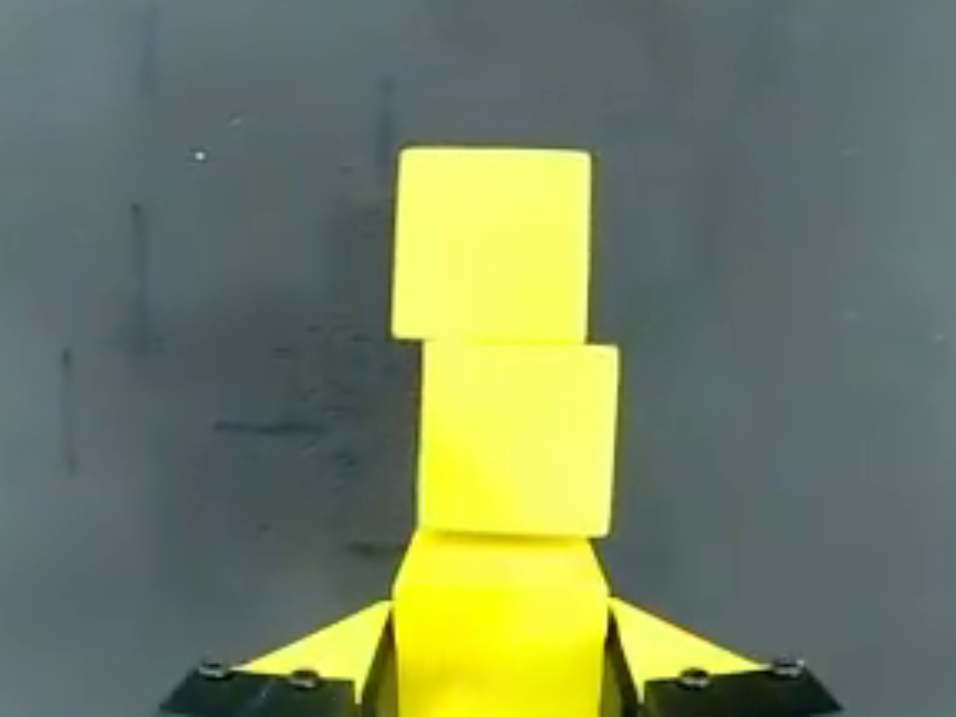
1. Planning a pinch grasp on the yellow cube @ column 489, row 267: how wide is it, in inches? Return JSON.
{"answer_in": 1.2}
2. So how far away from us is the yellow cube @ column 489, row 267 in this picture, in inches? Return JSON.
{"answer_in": 4.2}
